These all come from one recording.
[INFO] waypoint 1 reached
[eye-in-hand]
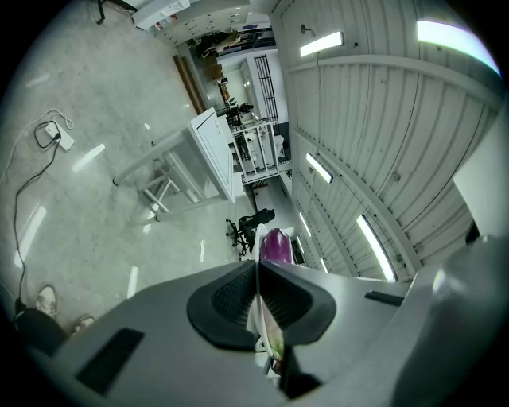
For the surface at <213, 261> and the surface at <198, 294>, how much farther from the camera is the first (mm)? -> about 292 millimetres
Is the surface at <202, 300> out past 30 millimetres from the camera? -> nope
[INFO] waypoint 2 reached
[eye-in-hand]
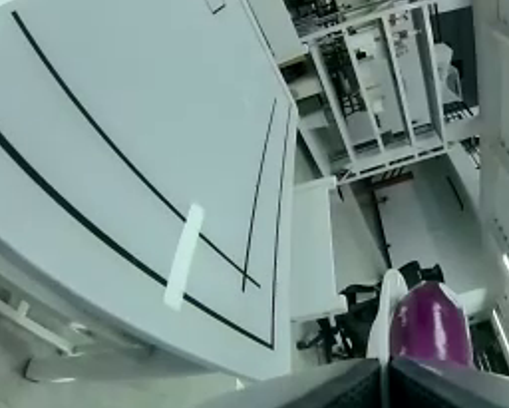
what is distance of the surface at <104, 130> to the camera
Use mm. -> about 196 millimetres
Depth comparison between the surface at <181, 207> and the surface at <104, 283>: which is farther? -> the surface at <181, 207>
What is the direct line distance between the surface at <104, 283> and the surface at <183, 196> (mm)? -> about 98 millimetres
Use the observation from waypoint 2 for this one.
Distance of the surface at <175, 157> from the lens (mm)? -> about 253 millimetres
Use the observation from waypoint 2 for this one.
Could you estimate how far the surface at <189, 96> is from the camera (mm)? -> about 290 millimetres
